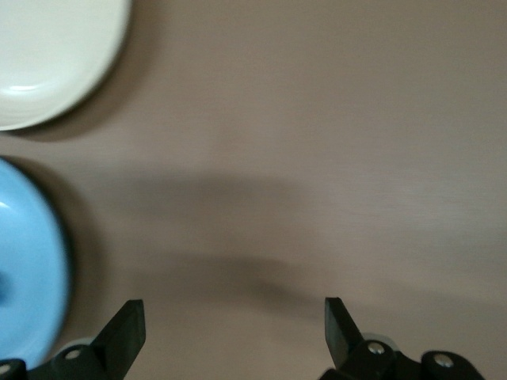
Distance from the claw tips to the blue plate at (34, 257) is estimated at 0.18 m.
